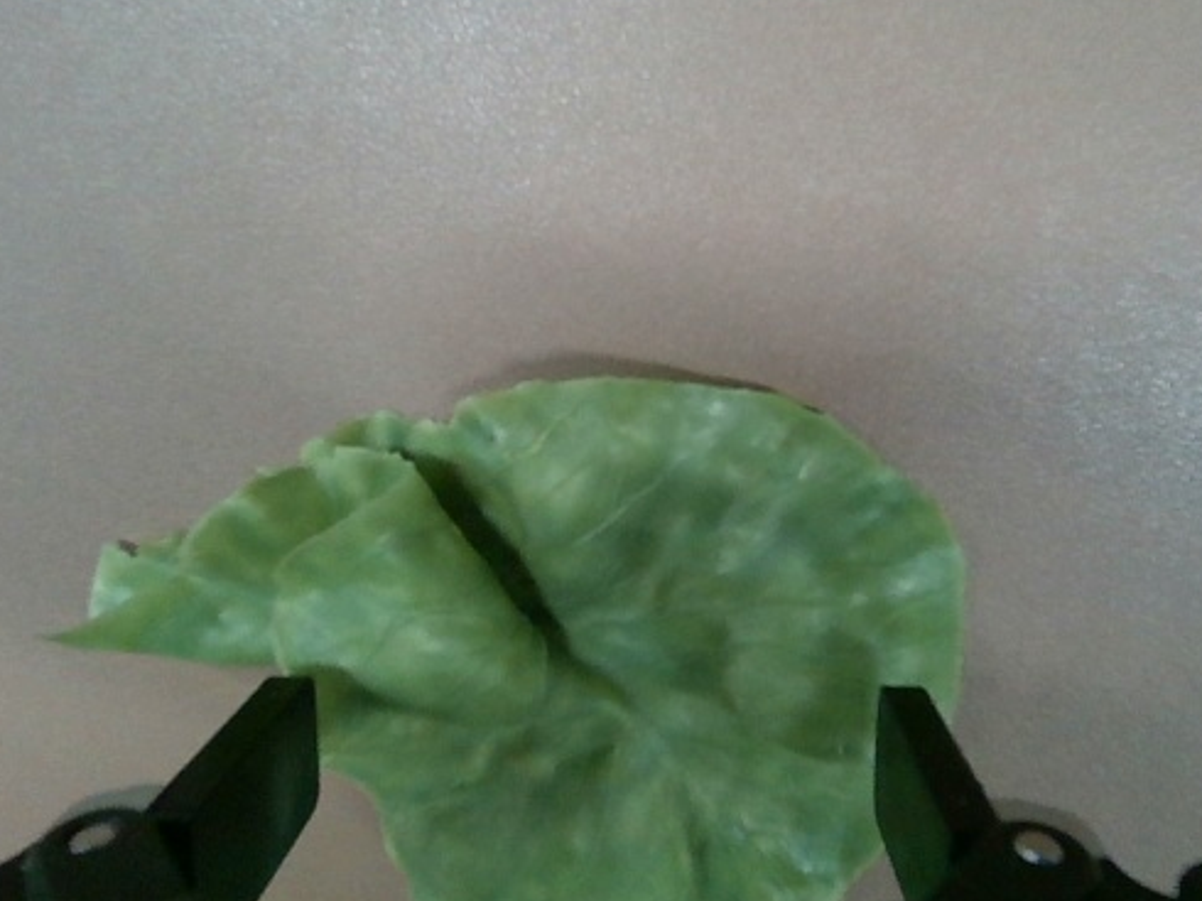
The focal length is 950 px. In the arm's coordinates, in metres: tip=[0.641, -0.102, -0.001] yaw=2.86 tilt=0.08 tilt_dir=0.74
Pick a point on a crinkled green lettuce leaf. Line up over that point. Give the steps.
Crinkled green lettuce leaf: at (597, 617)
Spot straight below the gripper: (598, 731)
Gap right in the picture ≈ 0.001 m
Gap up in the picture ≈ 0.022 m
Picture right, in the arm's axes = (cos(yaw), sin(yaw)) = (cos(2.86), sin(2.86)) = (-0.961, 0.278)
Picture up, in the arm's axes = (-sin(yaw), cos(yaw)) = (-0.278, -0.961)
Move = gap right · picture right + gap up · picture up = 0.001 · (-0.961, 0.278) + 0.022 · (-0.278, -0.961) = (-0.007, -0.021) m
Target = tip + move = (0.641, -0.102) + (-0.007, -0.021) = (0.634, -0.123) m
Length of the move = √((-0.007)² + (-0.021)²) = 0.022 m
Lined up before moving (within 0.02 m)? 0.022 ≥ 0.02, so no
